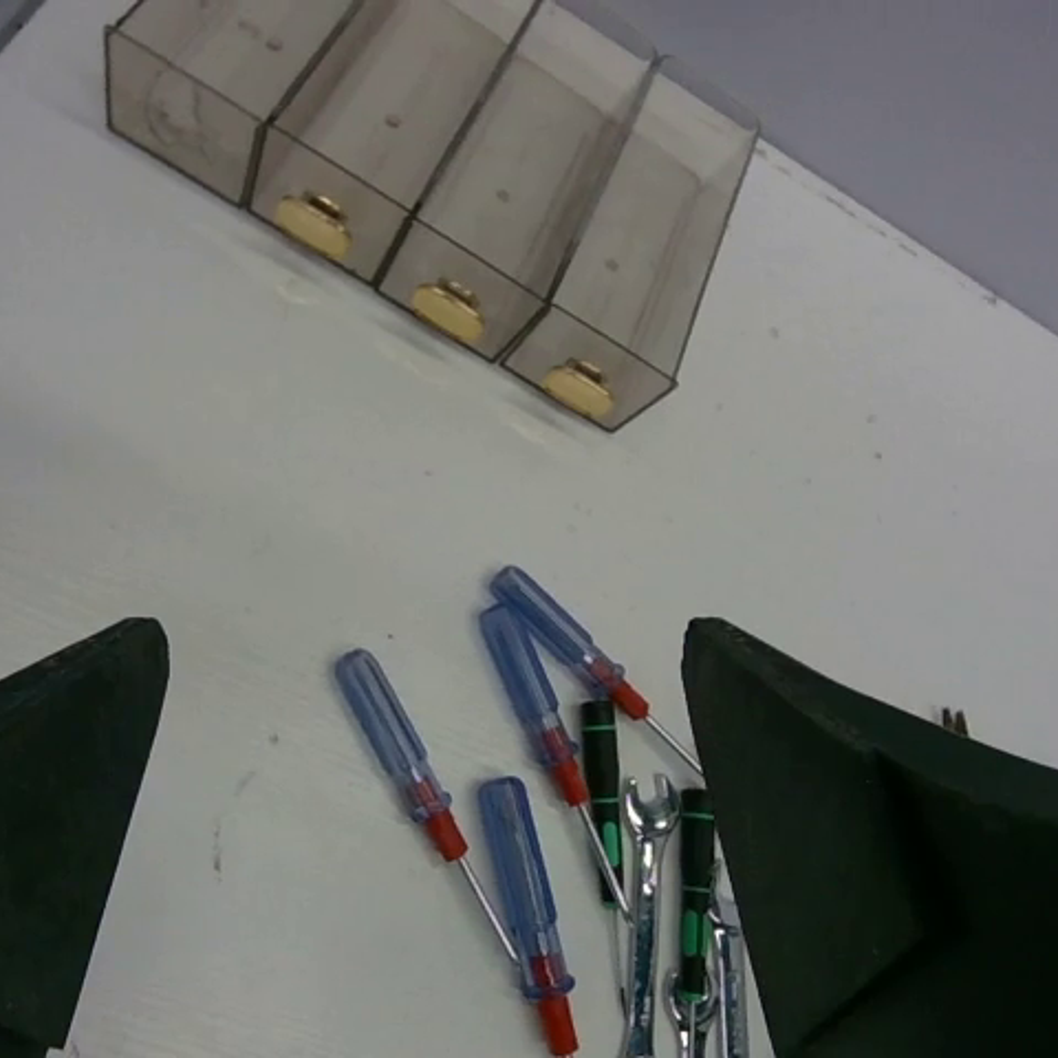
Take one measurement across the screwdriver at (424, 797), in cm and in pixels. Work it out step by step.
Physical size ≈ 15.8 cm
Edge pixels: (347, 653), (511, 960)
Size in pixels = √((511 − 347)² + (960 − 653)²) = 348 px
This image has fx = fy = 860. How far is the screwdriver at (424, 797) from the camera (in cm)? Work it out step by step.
Depth = focal length × physical size ÷ size in pixels = 860 × 15.8 ÷ 348 = 39.0 cm
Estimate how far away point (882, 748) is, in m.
0.086
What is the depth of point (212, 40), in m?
0.465
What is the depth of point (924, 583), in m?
0.553
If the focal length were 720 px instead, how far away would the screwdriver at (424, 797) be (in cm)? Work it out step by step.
Depth = focal length × physical size ÷ size in pixels = 720 × 15.8 ÷ 348 = 32.7 cm
